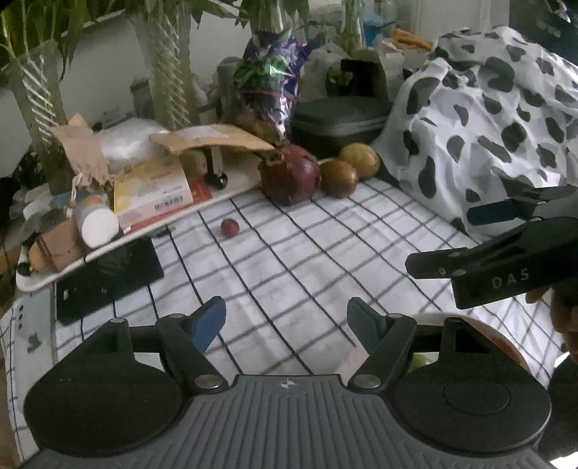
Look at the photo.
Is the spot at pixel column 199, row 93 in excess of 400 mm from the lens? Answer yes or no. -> yes
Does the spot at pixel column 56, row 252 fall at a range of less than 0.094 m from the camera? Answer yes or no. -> no
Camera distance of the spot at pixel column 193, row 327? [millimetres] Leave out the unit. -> 99
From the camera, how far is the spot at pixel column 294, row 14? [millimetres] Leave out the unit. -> 404
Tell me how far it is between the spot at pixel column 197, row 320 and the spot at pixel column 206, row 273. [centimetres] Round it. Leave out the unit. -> 17
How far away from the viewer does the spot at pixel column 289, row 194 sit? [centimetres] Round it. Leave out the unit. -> 32
